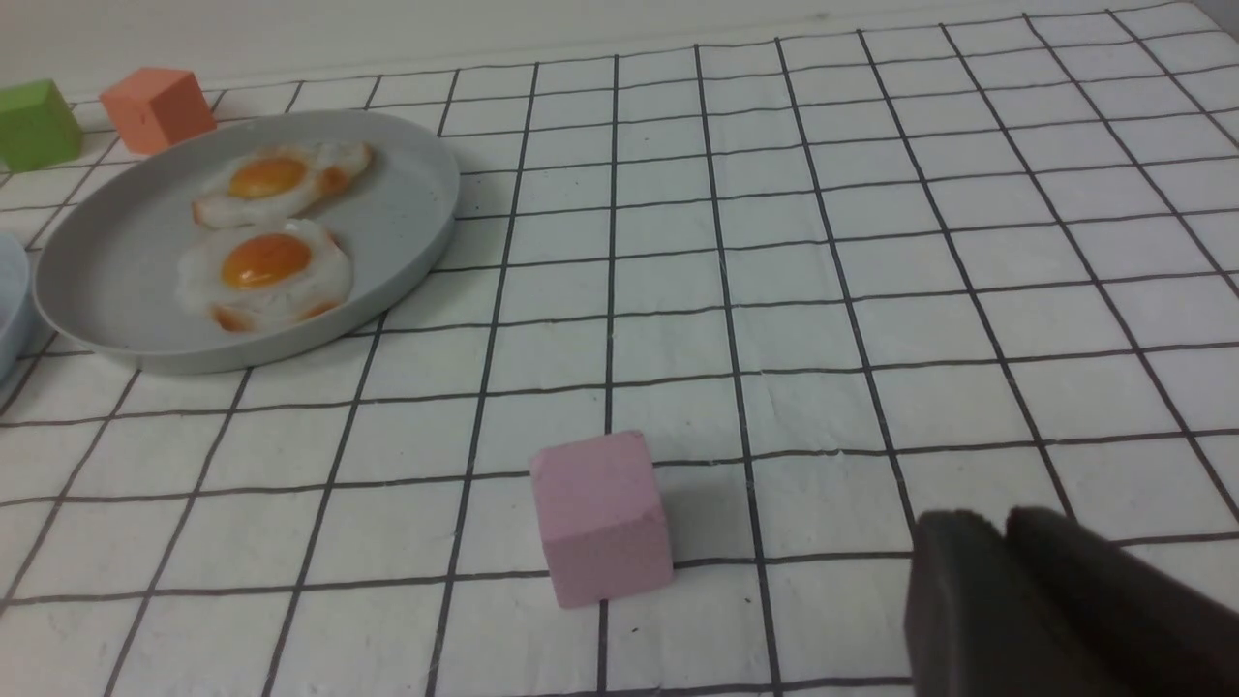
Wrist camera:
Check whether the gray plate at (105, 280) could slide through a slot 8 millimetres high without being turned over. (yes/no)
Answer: no
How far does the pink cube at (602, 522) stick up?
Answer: about 39 millimetres
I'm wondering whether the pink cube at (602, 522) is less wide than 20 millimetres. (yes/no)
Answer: no
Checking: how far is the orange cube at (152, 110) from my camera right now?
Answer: about 470 millimetres
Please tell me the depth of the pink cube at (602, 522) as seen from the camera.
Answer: about 239 millimetres
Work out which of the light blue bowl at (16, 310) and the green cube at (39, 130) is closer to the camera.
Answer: the light blue bowl
